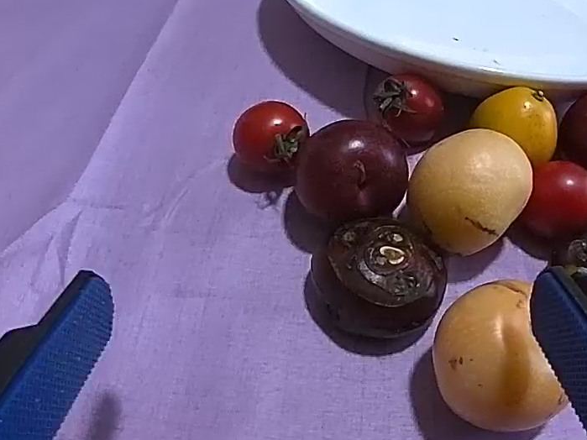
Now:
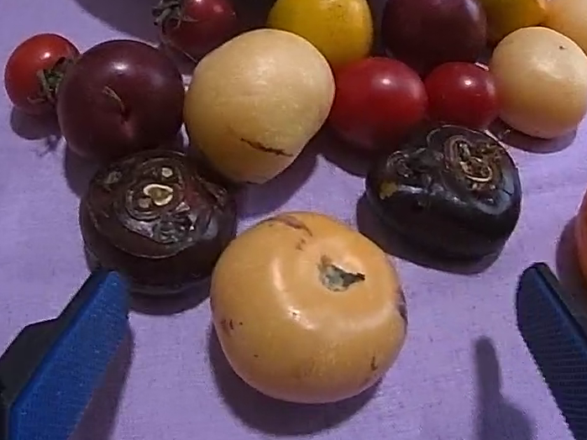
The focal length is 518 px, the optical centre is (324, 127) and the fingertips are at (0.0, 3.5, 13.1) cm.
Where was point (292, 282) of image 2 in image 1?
[514, 332]
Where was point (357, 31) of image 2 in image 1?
[547, 137]
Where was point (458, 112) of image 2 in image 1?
out of view
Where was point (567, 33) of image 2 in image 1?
out of view
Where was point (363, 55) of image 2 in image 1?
[549, 158]
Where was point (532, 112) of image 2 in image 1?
out of view
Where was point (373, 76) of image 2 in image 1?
[559, 177]
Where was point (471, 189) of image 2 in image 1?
out of view
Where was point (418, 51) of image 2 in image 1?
out of view
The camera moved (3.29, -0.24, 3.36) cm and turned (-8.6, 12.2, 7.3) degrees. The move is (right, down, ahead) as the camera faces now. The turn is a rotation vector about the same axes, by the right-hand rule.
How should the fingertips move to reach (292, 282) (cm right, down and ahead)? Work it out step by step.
Same point in image 1: (514, 332)
Lens distortion: too large to triangulate
Depth ~ 9.9 cm
Right of the camera = (x - centre x) * depth / focal length = (292 - 324) * 9.9 / 518 = -0.6 cm
Down from the camera = (y - centre y) * depth / focal length = (282 - 127) * 9.9 / 518 = 3.0 cm
Offset = (right, down, depth) - fingertips = (-0.6, 3.0, 9.9) - (0.0, 3.5, 13.1) = (-0.6, -0.5, -3.2) cm
If I closed now, would that point be between the fingertips? maybe
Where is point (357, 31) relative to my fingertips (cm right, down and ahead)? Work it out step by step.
Same point in image 1: (547, 137)
Lens distortion: too large to triangulate
Depth ~ 16.4 cm
Right of the camera = (x - centre x) * depth / focal length = (357 - 324) * 16.4 / 518 = 1.0 cm
Down from the camera = (y - centre y) * depth / focal length = (31 - 127) * 16.4 / 518 = -3.0 cm
Offset = (right, down, depth) - fingertips = (1.0, -3.0, 16.4) - (0.0, 3.5, 13.1) = (1.0, -6.5, 3.3) cm
If I closed now, would that point be between the fingertips? no
